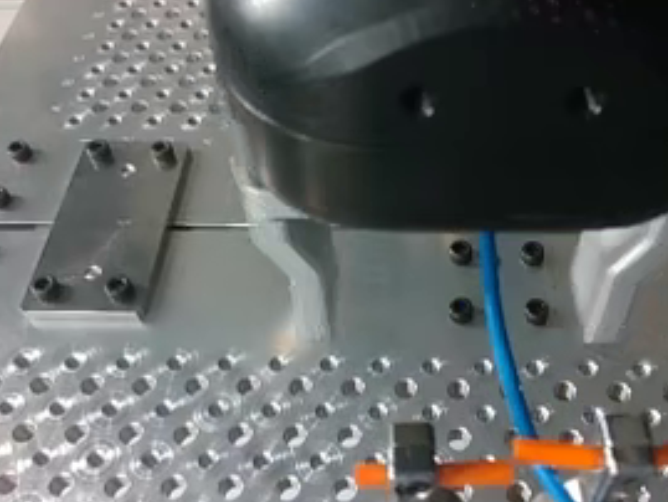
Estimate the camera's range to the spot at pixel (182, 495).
26.6 centimeters

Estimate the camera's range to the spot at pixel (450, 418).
27.3 centimeters

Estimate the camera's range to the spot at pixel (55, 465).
27.9 centimeters

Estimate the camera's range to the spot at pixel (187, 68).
41.7 centimeters

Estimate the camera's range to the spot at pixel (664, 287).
30.0 centimeters

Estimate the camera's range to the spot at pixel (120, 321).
31.6 centimeters

